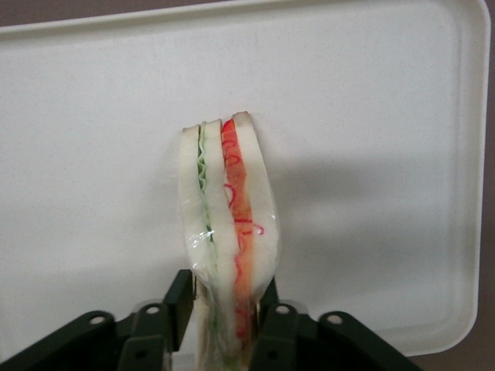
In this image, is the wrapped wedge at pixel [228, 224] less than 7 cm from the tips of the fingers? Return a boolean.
true
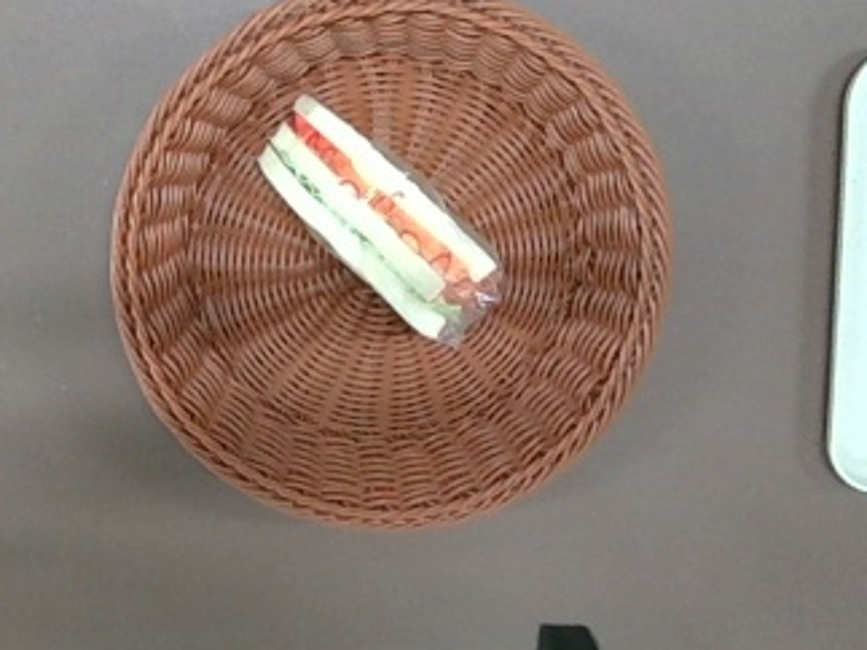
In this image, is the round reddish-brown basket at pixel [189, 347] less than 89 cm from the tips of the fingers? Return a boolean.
true
